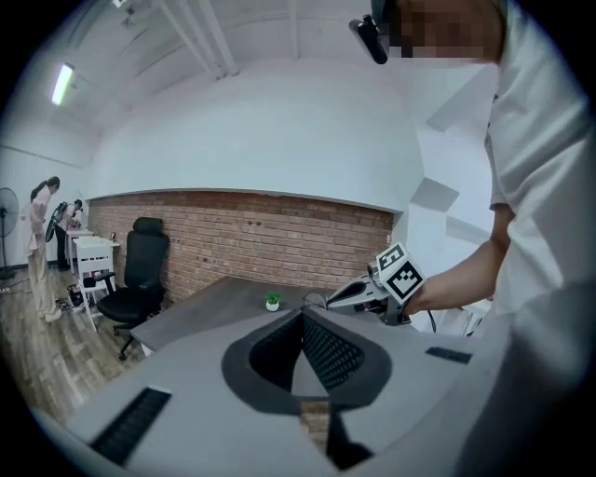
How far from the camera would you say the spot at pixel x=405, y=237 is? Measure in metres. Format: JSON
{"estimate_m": 0.850}

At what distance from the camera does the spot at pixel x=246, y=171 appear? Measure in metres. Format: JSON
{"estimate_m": 0.910}

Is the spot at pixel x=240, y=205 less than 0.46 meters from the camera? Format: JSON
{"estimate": false}

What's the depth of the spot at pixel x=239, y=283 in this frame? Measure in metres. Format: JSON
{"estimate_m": 0.948}

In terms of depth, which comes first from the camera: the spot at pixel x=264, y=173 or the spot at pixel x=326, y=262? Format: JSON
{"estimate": "spot at pixel x=264, y=173"}

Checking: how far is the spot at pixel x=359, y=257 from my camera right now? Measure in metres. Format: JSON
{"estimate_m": 1.041}

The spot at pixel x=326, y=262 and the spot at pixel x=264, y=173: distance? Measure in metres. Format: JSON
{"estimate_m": 0.784}

